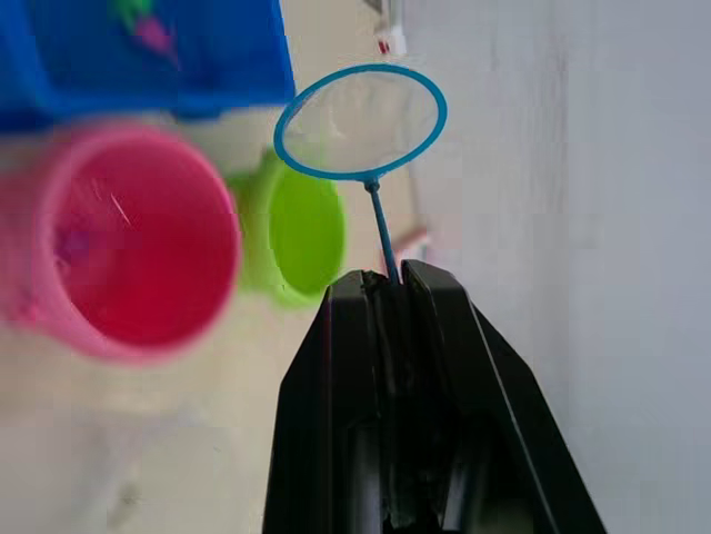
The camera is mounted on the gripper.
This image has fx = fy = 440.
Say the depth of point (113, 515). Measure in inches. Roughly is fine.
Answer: 11 inches.
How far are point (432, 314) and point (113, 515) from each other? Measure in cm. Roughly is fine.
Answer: 31 centimetres.
